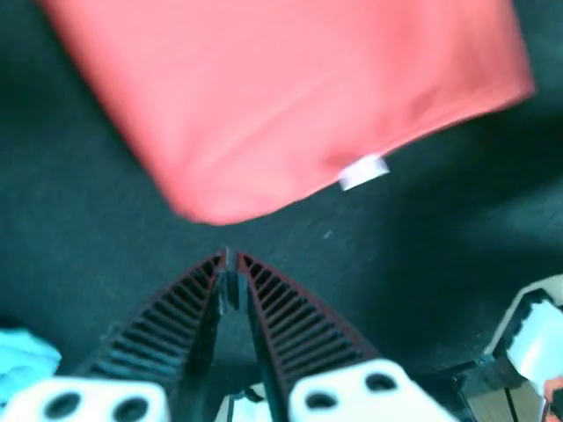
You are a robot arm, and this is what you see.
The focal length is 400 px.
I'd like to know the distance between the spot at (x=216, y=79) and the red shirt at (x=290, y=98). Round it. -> approx. 4 cm
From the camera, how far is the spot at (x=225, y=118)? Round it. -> approx. 20 cm
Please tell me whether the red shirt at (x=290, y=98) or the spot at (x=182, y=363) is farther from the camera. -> the red shirt at (x=290, y=98)
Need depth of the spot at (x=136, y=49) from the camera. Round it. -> approx. 19 cm
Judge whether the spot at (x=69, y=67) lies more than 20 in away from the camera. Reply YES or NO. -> NO
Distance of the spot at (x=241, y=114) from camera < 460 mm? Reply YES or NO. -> YES
